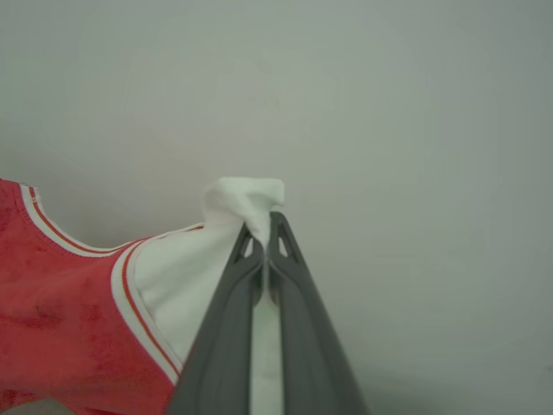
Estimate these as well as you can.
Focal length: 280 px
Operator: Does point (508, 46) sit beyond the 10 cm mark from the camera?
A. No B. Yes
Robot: B. Yes
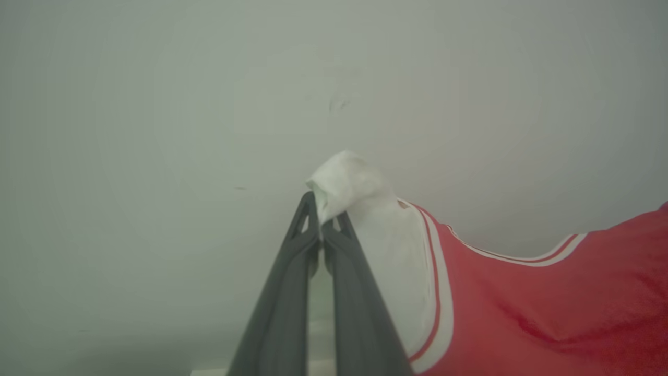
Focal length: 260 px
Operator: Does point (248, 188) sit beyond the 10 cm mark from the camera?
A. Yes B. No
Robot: A. Yes
